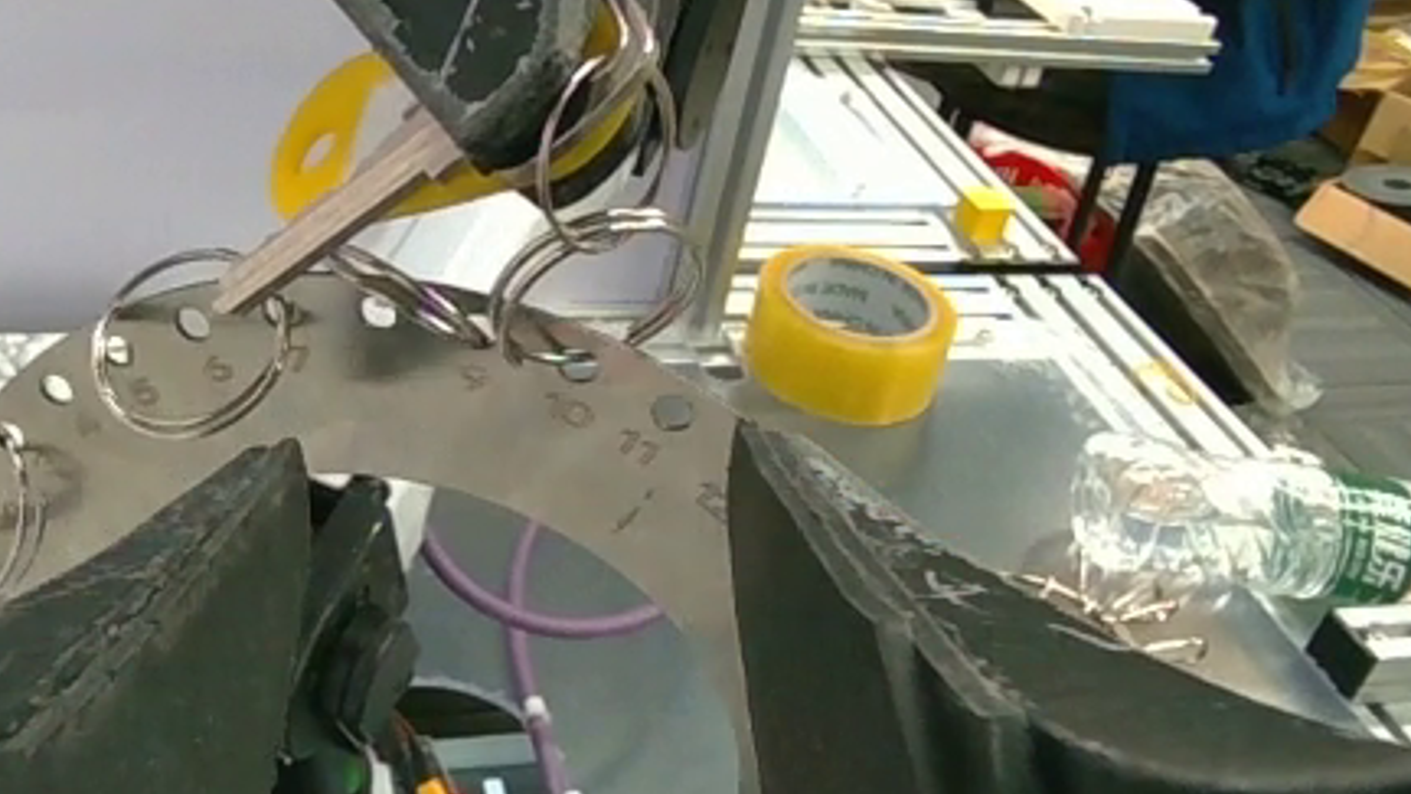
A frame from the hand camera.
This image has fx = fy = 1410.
**Which one's nearer, the tape roll at (857, 321) or the bottle? Use a full sentence.**
Comparing how far the tape roll at (857, 321) and the bottle are from the camera, the nearer is the bottle.

**I'm about to grab the tape roll at (857, 321). How wide is it? Use a full sentence.**
The breadth of the tape roll at (857, 321) is about 100 millimetres.

**Can you estimate how far the tape roll at (857, 321) is from the bottle at (1272, 524)? Use a full sentence.**
The actual distance between the bottle at (1272, 524) and the tape roll at (857, 321) is close to 221 millimetres.

